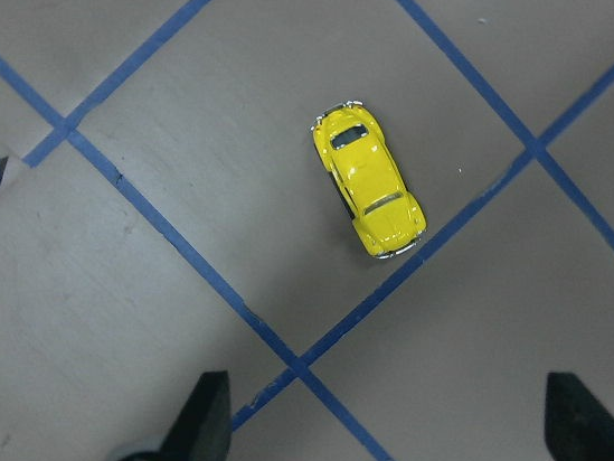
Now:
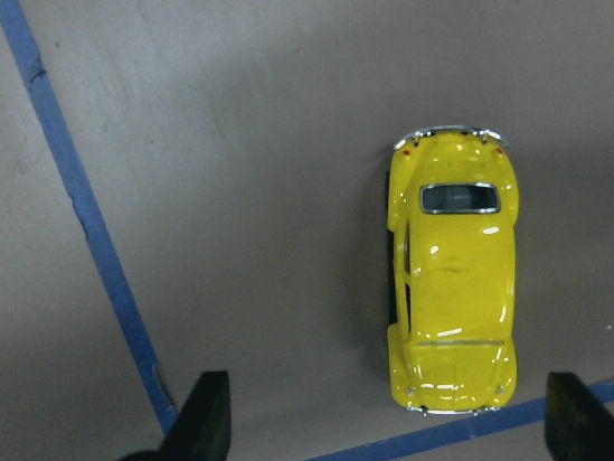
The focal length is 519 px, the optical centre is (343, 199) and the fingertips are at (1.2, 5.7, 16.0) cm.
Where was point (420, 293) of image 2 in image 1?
[352, 187]
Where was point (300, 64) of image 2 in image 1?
[247, 112]
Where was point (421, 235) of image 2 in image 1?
[339, 160]
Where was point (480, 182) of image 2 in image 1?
[356, 124]
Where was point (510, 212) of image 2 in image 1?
[377, 133]
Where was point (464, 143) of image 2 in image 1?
[342, 112]
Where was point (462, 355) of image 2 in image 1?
[388, 210]
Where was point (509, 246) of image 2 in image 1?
[381, 146]
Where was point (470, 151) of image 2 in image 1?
[346, 114]
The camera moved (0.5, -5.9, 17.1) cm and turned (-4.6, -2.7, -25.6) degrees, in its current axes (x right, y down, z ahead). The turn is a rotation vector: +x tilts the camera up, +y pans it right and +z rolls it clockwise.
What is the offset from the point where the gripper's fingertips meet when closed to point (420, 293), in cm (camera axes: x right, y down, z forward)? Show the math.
In image 1: (352, 187)
Lens distortion: small
Corrected for the turn = (352, 187) rotated by (4.6, 2.7, 25.6) degrees = (389, 157)
Disparity in y = 157 − 293 = -136 px
Pixels from centre = 157 − 199 = -42 px
Depth = (focal length × move down − pixels from centre × move ahead) / disparity = (519 × (-5.9) − (-42) × 17.1) / (-136) = (-3062.1 − (-718.2)) / (-136) = -2343.9 / (-136) = 17.2 cm
Right of the camera = (x − centre x) × depth / focal length = (420 − 343) × 17.2 / 519 = 2.6 cm
Down from the camera = (y − centre y) × depth / focal length = (293 − 199) × 17.2 / 519 = 3.1 cm
From the fingertips = (right, down, depth) − fingertips = (2.6, 3.1, 17.2) − (1.2, 5.7, 16.0) = (1.4, -2.6, 1.2) cm
Between the fingers? no
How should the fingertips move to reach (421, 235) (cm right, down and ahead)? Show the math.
In image 1: (339, 160)
Lens distortion: small
Corrected for the turn = (339, 160) rotated by (4.6, 2.7, 25.6) degrees = (389, 127)
Disparity in y = 127 − 235 = -108 px
Pixels from centre = 127 − 199 = -72 px
Depth = (focal length × move down − pixels from centre × move ahead) / disparity = (519 × (-5.9) − (-72) × 17.1) / (-108) = (-3062.1 − (-1231.2)) / (-108) = -1830.9 / (-108) = 17.0 cm
Right of the camera = (x − centre x) × depth / focal length = (421 − 343) × 17.0 / 519 = 2.6 cm
Down from the camera = (y − centre y) × depth / focal length = (235 − 199) × 17.0 / 519 = 1.2 cm
From the fingertips = (right, down, depth) − fingertips = (2.6, 1.2, 17.0) − (1.2, 5.7, 16.0) = (1.4, -4.5, 1.0) cm
Between the fingers? no
